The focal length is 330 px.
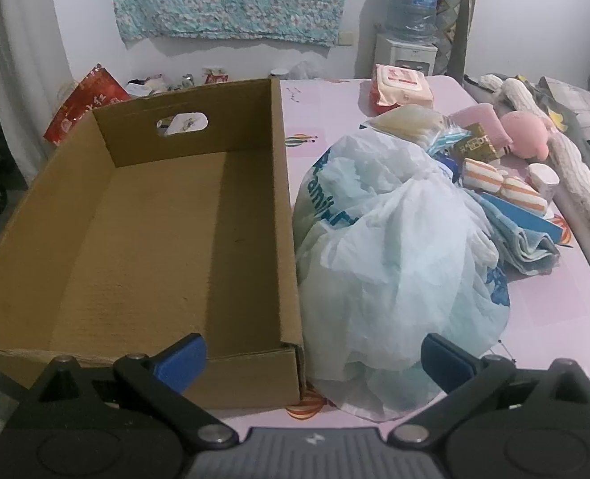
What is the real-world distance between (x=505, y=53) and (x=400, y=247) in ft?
6.80

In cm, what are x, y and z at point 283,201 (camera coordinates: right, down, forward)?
(-0.8, -2.7, 24.0)

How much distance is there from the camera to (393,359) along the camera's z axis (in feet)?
0.61

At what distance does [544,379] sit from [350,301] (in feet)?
0.43

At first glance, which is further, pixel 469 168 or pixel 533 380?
pixel 469 168

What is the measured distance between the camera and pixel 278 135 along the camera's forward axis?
299mm

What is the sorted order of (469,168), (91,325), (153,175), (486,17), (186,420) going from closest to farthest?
1. (186,420)
2. (91,325)
3. (469,168)
4. (153,175)
5. (486,17)

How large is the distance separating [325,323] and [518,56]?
219.3cm

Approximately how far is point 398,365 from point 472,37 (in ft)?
6.44

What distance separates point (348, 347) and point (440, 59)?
5.939 ft

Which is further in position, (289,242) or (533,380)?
(289,242)

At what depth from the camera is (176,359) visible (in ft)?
0.36

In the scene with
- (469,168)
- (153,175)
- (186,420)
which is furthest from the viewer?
(153,175)

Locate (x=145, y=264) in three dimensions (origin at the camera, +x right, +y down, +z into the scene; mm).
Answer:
(-171, 26, 352)

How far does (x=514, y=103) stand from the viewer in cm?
52.7

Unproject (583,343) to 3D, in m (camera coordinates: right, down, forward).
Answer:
(0.326, 0.112, 0.258)

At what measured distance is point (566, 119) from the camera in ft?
1.54

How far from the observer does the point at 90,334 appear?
0.29 metres

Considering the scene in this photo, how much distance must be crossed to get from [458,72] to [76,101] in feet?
6.25

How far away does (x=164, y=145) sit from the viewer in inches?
18.33

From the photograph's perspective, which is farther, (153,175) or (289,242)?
(153,175)

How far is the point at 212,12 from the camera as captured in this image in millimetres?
1391

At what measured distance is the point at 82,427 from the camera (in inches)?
2.07
